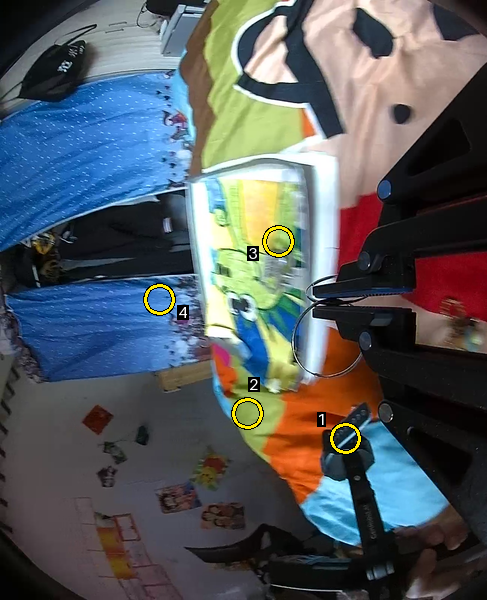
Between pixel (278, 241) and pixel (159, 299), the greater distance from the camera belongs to pixel (159, 299).
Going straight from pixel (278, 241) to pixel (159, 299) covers 95.7 centimeters.
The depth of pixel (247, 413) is 59.2 centimeters.
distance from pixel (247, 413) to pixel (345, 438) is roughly 48.6 centimeters
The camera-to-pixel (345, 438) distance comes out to 16.0 centimeters.
